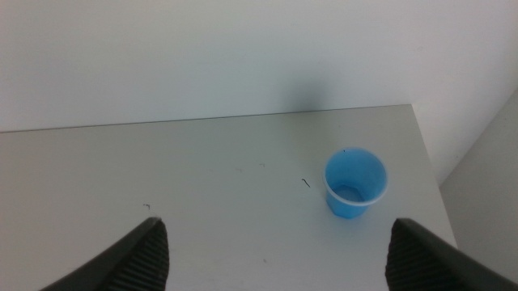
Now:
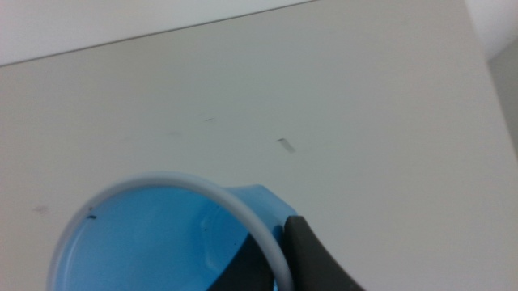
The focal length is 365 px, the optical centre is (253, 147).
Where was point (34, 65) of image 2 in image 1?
[159, 124]
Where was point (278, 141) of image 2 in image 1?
[302, 180]
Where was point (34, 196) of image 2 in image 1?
[145, 197]
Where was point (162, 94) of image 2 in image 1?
[234, 149]
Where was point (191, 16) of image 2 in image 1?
[259, 109]
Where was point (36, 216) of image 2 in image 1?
[144, 209]
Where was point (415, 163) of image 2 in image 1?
[385, 205]
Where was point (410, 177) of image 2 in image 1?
[382, 212]
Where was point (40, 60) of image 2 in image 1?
[163, 122]
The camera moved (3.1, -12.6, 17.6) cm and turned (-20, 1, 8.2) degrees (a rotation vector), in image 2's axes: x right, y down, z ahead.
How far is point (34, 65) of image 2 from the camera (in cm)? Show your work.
Match in image 1: (159, 124)
Lens distortion: small
With the camera's turn undone = (159, 124) rotated by (20, -1, -8.2) degrees = (132, 4)
Disparity in x = 132 - 34 = 98 px
Pixels from centre = 132 - 253 = -121 px
Depth = (focal length · move right - pixels from centre · move ahead) / disparity = (365 · 3.1 - (-121) · 17.6) / 98 = (1131.5 - (-2129.6)) / 98 = 3261.1 / 98 = 33.3 cm
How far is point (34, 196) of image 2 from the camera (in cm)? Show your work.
Match in image 1: (145, 197)
Lens distortion: small
With the camera's turn undone = (145, 197) rotated by (20, -1, -8.2) degrees = (136, 84)
Disparity in y = 84 - 196 = -112 px
Pixels from centre = 84 - 147 = -63 px
Depth = (focal length · move down - pixels from centre · move ahead) / disparity = (365 · (-12.6) - (-63) · 17.6) / (-112) = (-4599 - (-1108.8)) / (-112) = -3490.2 / (-112) = 31.2 cm
